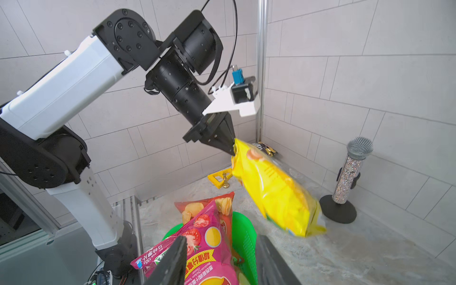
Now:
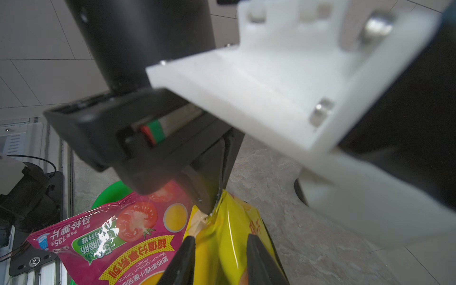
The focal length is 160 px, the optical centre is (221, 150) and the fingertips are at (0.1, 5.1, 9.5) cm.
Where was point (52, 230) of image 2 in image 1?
[143, 256]
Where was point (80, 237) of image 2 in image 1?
[158, 256]
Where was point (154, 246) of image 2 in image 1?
[202, 258]
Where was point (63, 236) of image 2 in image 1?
[149, 257]
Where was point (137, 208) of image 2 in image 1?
[188, 233]
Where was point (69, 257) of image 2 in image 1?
[154, 269]
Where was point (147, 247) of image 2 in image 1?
[198, 259]
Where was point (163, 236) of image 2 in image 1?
[207, 250]
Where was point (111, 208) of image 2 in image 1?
[173, 237]
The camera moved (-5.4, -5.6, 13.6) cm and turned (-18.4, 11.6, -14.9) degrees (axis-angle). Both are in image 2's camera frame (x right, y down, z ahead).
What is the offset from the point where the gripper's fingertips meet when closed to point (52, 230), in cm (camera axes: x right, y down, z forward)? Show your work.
In image 1: (143, 256)
Lens distortion: small, but non-square pixels can throw off triangulation
Depth ≈ 21.5 cm
Right of the camera ≈ -22.8 cm
Down from the camera ≈ 10.0 cm
Offset = (right, down, depth) − fingertips = (-22.8, 10.0, 21.5) − (0.1, 5.1, 9.5) = (-22.9, 4.9, 12.0) cm
Between the fingers? no
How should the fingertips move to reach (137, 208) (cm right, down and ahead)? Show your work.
In image 1: (188, 233)
Lens distortion: small, but non-square pixels can throw off triangulation
Depth ≈ 23.3 cm
Right of the camera ≈ -12.2 cm
Down from the camera ≈ 7.8 cm
Offset = (right, down, depth) − fingertips = (-12.2, 7.8, 23.3) − (0.1, 5.1, 9.5) = (-12.3, 2.7, 13.8) cm
Between the fingers? no
